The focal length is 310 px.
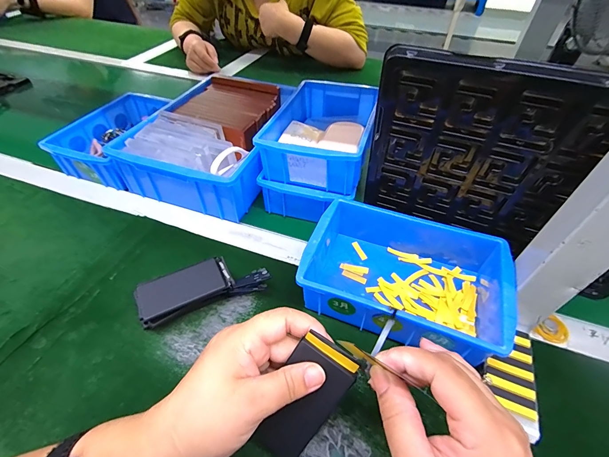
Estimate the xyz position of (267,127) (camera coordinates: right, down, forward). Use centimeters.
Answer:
(-4.8, -13.1, 40.2)

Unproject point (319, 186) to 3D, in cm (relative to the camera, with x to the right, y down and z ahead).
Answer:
(1.9, -5.3, 39.4)

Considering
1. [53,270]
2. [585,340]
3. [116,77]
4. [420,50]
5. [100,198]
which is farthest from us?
[116,77]

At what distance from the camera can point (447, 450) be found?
0.154 metres

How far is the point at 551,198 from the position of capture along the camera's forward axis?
29.4cm

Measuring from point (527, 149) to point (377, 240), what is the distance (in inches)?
7.48

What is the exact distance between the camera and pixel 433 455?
0.503 ft

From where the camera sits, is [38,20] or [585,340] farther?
[38,20]

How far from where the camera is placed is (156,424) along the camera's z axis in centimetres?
18.1

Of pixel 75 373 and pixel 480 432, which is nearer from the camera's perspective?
pixel 480 432

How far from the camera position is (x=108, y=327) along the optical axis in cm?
33.2

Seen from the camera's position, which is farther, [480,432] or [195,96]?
[195,96]

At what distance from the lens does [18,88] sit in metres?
0.774

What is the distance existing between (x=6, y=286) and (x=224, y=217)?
26.5 cm

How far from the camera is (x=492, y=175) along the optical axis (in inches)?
11.72

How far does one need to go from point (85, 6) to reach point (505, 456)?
176.5cm

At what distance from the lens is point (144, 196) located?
18.94 inches

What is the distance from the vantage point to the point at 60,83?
4.722 feet

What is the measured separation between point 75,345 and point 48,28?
1.405 meters

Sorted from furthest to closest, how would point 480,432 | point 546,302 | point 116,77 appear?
point 116,77, point 546,302, point 480,432

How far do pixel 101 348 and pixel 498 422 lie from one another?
1.132 ft

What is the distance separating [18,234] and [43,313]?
0.167 metres

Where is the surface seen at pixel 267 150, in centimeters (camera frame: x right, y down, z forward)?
(-4.5, -9.5, 37.5)
